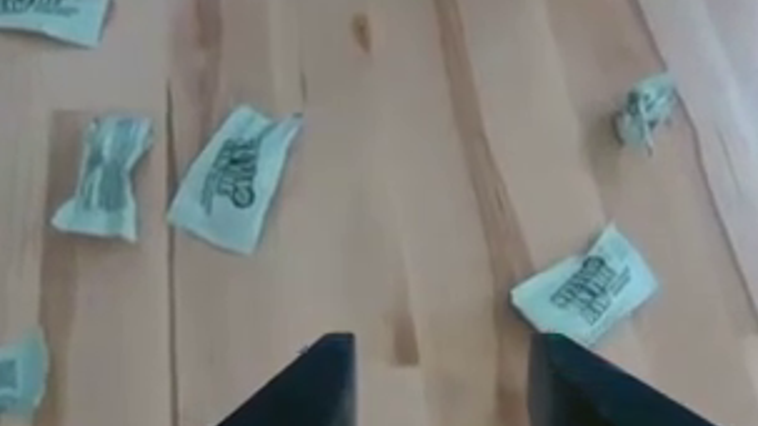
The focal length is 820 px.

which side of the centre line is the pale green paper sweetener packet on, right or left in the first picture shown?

right

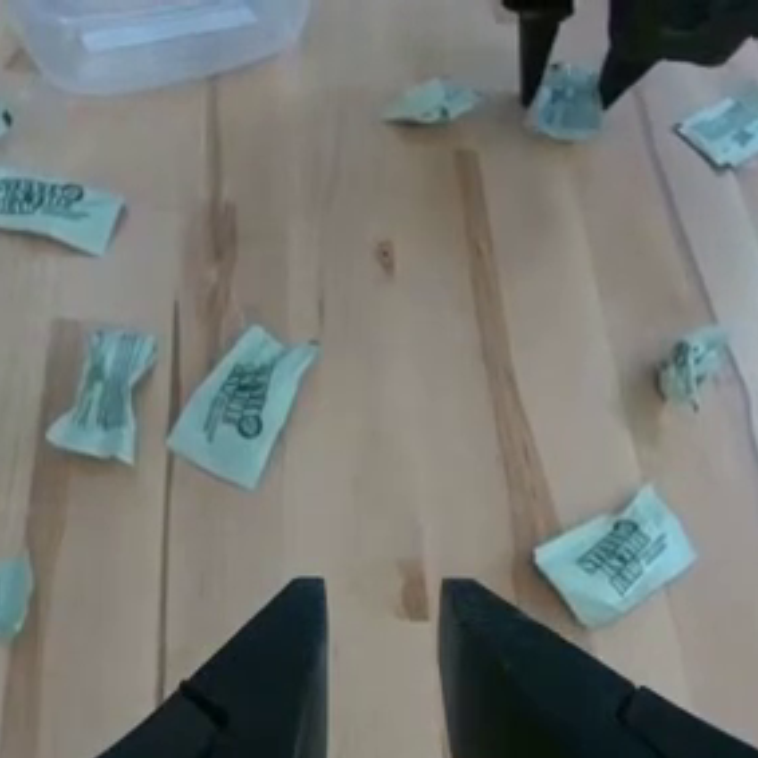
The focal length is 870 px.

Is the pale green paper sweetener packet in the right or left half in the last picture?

left

